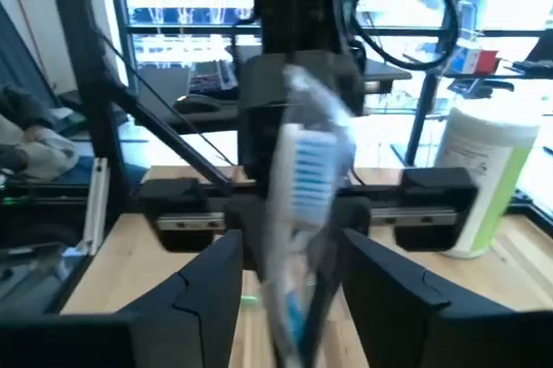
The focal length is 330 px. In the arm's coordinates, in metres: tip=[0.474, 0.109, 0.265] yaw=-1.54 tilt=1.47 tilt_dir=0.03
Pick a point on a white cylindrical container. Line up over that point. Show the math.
White cylindrical container: at (490, 134)
Spot straight below the gripper: (293, 343)
Error right in the picture: about 0.263 m
Error up in the picture: about 0.295 m
Picture right, in the arm's axes = (cos(yaw), sin(yaw)) = (cos(-1.54), sin(-1.54)) = (0.031, -1.000)
Picture up, in the arm's axes = (-sin(yaw), cos(yaw)) = (1.000, 0.031)
Move = error right * picture right + error up * picture up = 0.263 * (0.031, -1.000) + 0.295 * (1.000, 0.031) = (0.303, -0.254) m
New position = tip + move = (0.474, 0.109) + (0.303, -0.254) = (0.777, -0.145) m
Length of the move = sqrt(0.303^2 + (-0.254)^2) = 0.395 m
Lined up before moving (within 0.02 m)? 0.395 >= 0.02, so no
